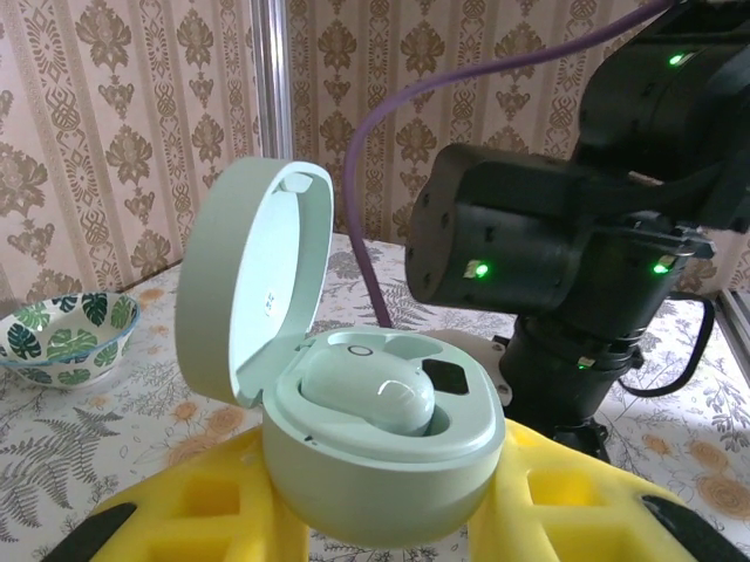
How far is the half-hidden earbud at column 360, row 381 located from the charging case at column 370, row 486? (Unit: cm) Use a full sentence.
The 3D distance between the half-hidden earbud at column 360, row 381 and the charging case at column 370, row 486 comes to 1.8 centimetres.
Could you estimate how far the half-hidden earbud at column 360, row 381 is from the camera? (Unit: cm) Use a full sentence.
Relative to the camera, the half-hidden earbud at column 360, row 381 sits at a depth of 8.0 centimetres.
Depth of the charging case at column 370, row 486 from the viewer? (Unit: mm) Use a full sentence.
The charging case at column 370, row 486 appears at a camera distance of 68 millimetres.
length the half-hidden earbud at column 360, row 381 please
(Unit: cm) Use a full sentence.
The maximum extent of the half-hidden earbud at column 360, row 381 is roughly 2.4 centimetres.
